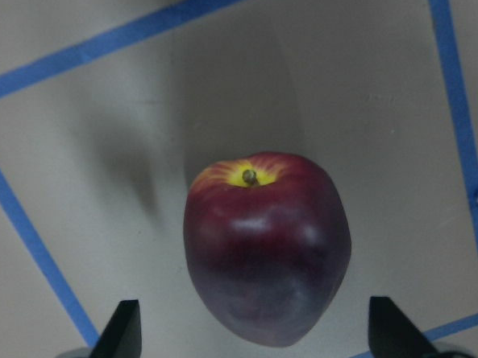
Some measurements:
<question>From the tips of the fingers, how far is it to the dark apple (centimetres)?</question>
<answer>3.4</answer>
